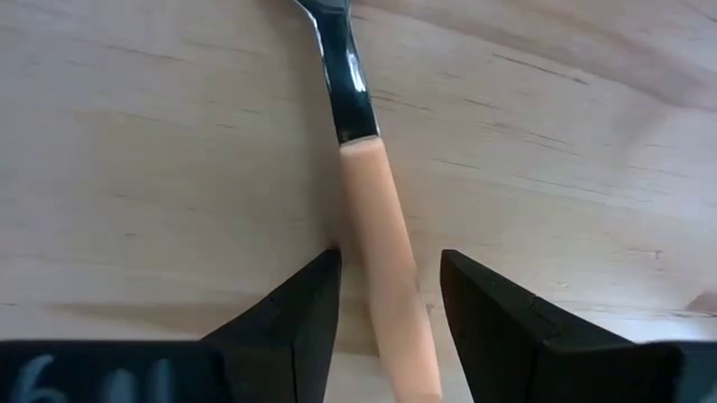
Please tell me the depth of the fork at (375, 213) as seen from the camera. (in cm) 9.7cm
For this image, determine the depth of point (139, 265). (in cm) 10.3cm
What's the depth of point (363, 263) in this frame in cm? 11.6cm
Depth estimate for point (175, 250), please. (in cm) 10.2cm
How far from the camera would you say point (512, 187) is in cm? 11.1cm
